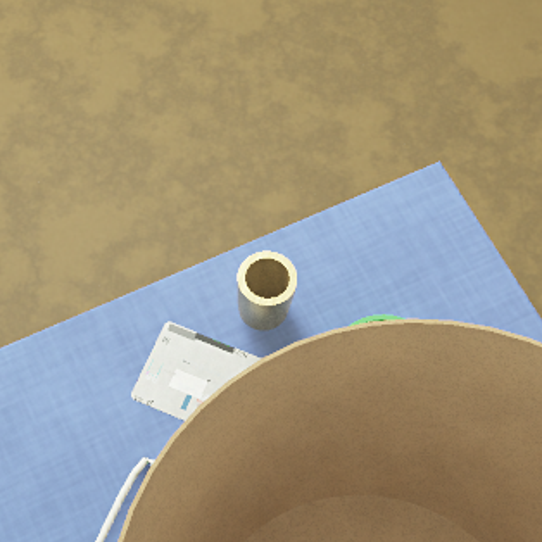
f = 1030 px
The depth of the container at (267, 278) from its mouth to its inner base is 1.6 in.
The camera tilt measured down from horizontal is 64 degrees.
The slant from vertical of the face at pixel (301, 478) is 10 degrees.
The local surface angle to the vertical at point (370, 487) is 12 degrees.
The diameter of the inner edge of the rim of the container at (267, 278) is 1.0 in.
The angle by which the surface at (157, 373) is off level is 0 degrees.
